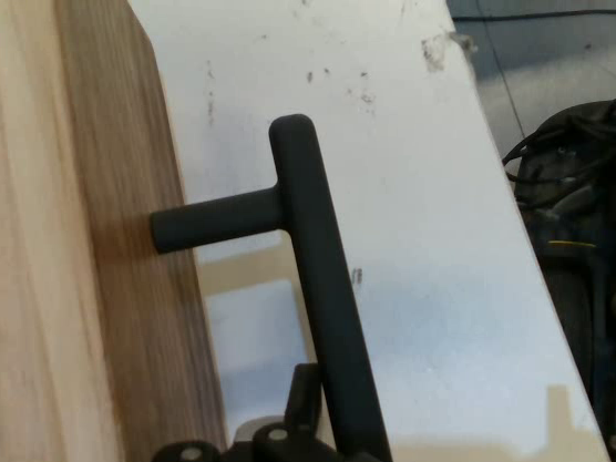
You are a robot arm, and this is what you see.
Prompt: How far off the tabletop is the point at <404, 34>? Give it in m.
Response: 0.000 m

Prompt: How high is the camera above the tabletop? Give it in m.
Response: 0.262 m

